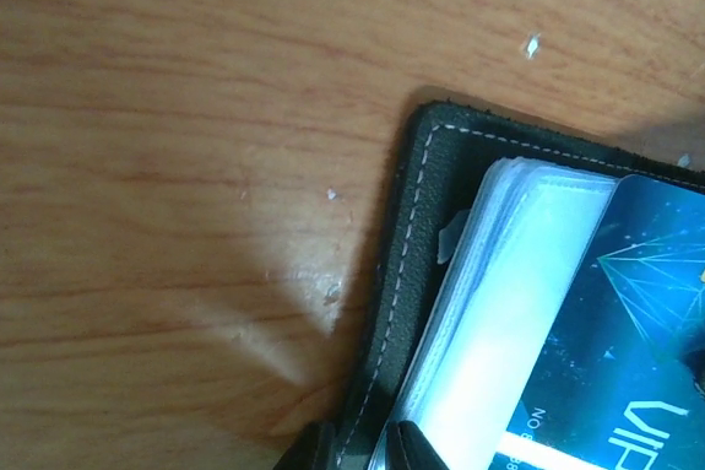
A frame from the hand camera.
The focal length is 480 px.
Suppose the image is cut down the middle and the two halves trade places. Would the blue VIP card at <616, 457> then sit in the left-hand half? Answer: Yes.
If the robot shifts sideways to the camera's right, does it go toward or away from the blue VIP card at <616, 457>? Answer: Toward.
